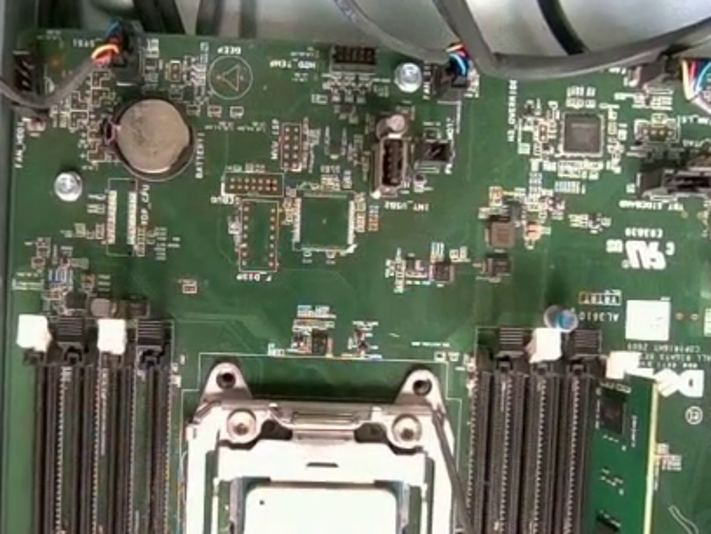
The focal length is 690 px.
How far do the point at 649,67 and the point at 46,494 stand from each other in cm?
20.9

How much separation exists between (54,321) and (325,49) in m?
0.107

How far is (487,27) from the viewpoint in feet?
0.721

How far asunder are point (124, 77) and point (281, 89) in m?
0.044

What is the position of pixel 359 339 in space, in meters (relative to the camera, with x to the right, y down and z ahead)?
(0.001, 0.021, 0.198)

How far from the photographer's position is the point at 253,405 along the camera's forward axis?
18.8 centimetres

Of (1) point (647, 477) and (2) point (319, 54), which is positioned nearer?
(1) point (647, 477)

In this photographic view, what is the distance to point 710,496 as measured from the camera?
20.9cm

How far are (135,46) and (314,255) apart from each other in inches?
2.93

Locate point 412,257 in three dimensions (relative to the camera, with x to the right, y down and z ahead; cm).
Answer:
(1.6, -0.3, 20.1)

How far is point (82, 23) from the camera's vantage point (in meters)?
0.208

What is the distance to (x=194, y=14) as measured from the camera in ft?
0.692

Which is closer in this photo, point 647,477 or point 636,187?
point 647,477

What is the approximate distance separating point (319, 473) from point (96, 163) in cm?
10.7

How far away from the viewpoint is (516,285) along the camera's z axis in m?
0.204

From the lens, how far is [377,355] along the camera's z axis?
0.198 meters

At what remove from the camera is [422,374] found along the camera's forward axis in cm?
19.8

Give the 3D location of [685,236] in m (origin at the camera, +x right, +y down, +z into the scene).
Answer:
(0.097, -0.009, 0.211)

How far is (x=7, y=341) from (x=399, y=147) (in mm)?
121

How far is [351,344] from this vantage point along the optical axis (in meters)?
0.198
